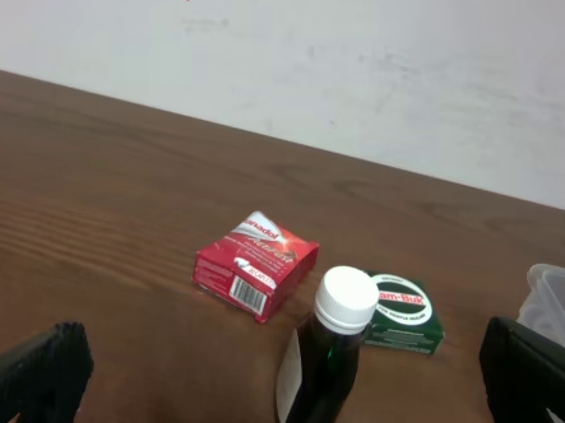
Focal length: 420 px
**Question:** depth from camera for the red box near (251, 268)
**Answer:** 31.6 centimetres

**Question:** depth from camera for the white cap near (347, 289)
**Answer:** 20.5 centimetres

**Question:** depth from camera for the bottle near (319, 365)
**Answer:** 21.5 centimetres

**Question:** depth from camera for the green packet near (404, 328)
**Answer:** 31.4 centimetres

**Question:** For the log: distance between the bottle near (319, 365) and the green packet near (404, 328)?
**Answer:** 12.5 centimetres

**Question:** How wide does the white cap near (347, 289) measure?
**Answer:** 2.8 centimetres

